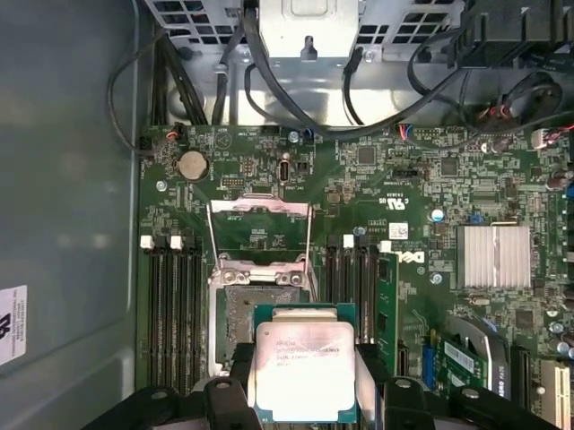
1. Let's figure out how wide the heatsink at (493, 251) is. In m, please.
0.047
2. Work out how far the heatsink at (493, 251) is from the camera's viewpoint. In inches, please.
9.3
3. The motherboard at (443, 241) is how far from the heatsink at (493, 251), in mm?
32
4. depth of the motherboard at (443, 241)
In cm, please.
24.8
